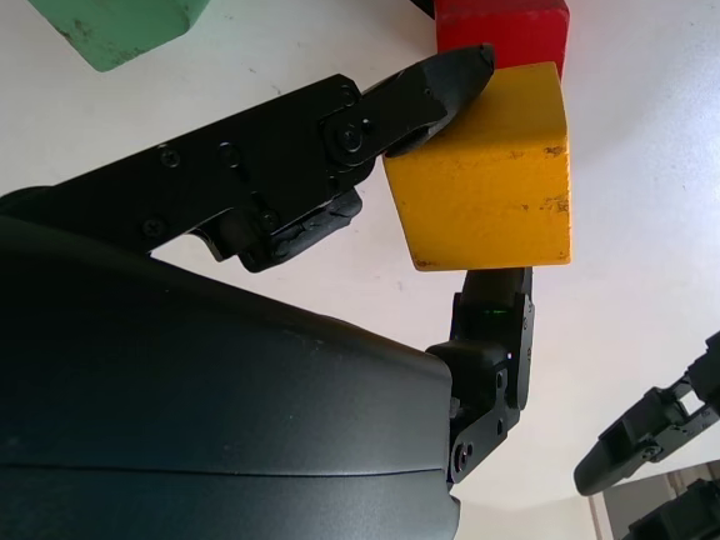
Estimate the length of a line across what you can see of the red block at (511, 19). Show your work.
Physical span ≈ 4.5 cm
Opposite edges: (435, 19), (569, 19)
Apparent span = 569 - 435 = 134 px
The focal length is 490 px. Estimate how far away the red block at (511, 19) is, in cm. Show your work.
Distance from the camera = focal length × physical span / apparent span = 490 × 4.5 / 134 = 16.5 cm
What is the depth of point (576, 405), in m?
0.504
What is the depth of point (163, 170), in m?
0.074
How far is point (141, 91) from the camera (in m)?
0.246
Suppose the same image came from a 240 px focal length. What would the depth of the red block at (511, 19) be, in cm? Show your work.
Distance from the camera = focal length × physical span / apparent span = 240 × 4.5 / 134 = 8.1 cm
